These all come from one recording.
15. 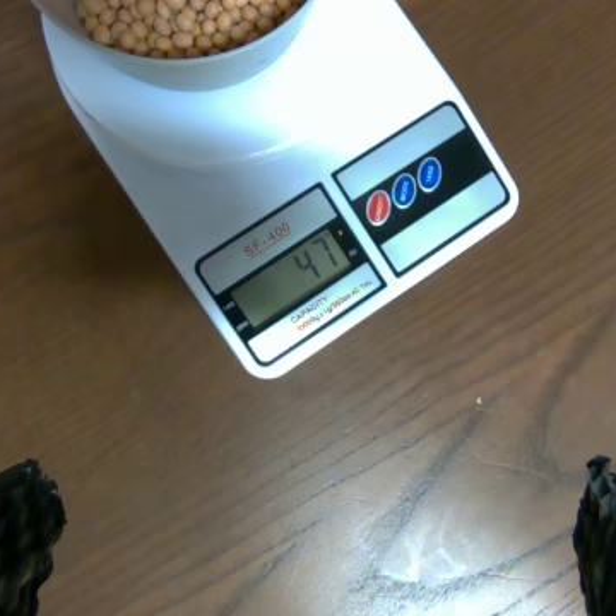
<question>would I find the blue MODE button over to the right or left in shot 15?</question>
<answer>right</answer>
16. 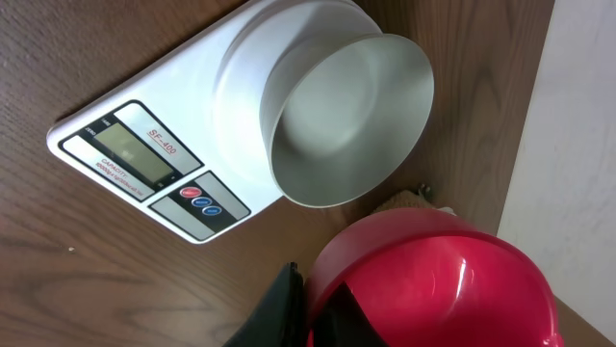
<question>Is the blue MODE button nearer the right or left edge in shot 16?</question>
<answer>left</answer>
